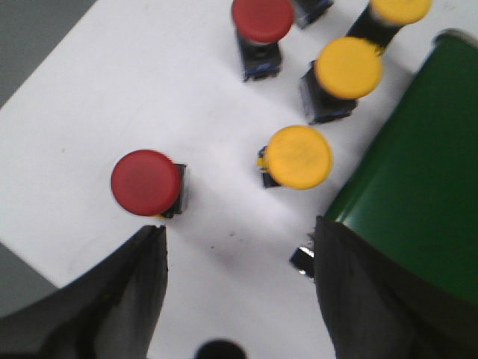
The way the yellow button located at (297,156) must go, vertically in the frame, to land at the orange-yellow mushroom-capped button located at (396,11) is up.
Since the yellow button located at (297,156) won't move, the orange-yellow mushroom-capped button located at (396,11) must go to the left in the image to meet it.
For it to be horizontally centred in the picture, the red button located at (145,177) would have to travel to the right.
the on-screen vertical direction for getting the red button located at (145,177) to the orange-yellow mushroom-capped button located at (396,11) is up
